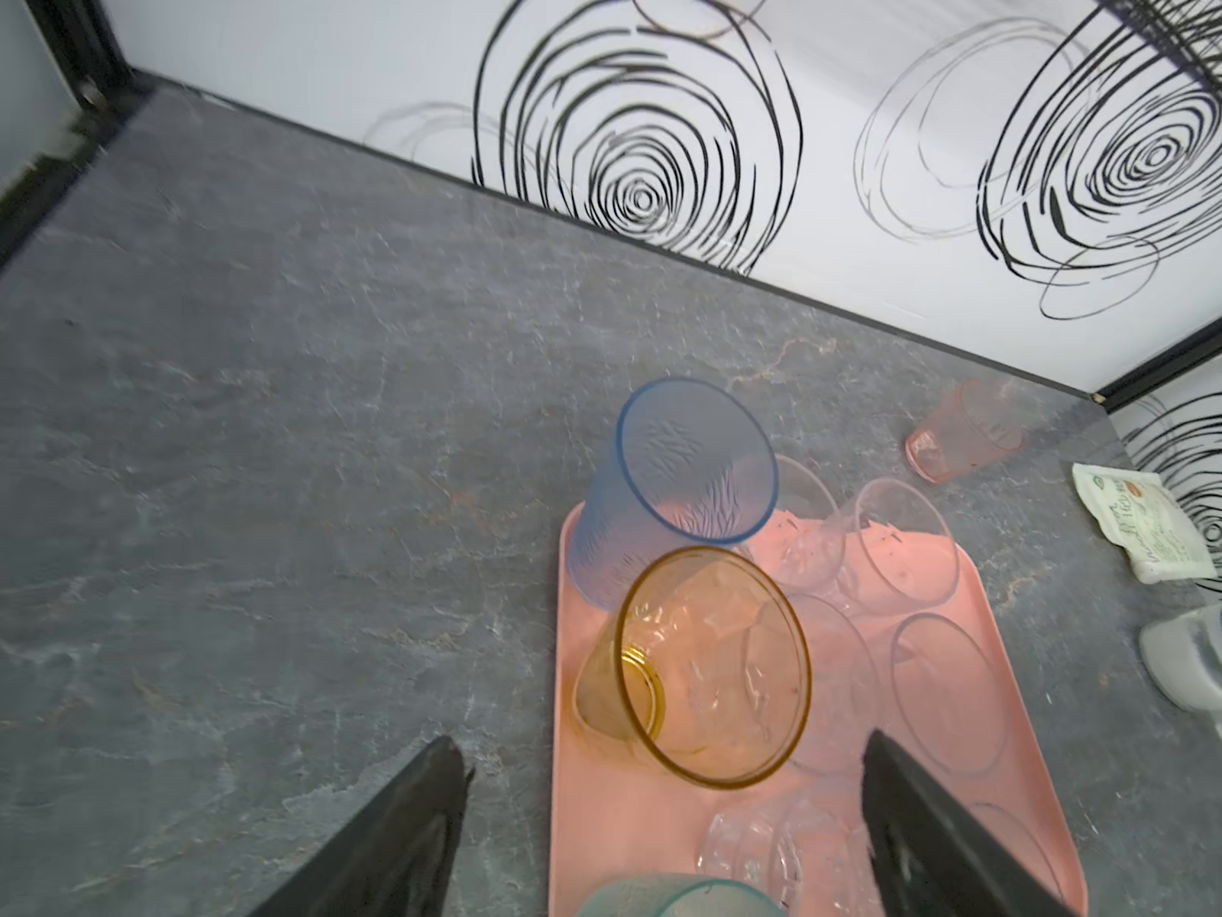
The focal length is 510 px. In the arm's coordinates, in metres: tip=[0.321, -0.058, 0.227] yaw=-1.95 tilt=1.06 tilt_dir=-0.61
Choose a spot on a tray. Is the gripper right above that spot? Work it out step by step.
Tray: at (632, 819)
Going straight down, the gripper lands at: (503, 789)
Gap right in the image ≈ 0.071 m
Gap up in the image ≈ -0.014 m
Image right, in the arm's axes = (cos(yaw), sin(yaw)) = (cos(-1.95), sin(-1.95)) = (-0.370, -0.929)
Image up, in the arm's axes = (-sin(yaw), cos(yaw)) = (0.929, -0.370)
Move = gap right × image right + gap up × image up = 0.071 × (-0.370, -0.929) + (-0.014) × (0.929, -0.370) = (-0.039, -0.061) m
New position = tip + move = (0.321, -0.058) + (-0.039, -0.061) = (0.282, -0.119) m
Distance to move = √((-0.039)² + (-0.061)²) = 0.072 m
Lined up (within 0.02 m)? 0.072 ≥ 0.02, so no
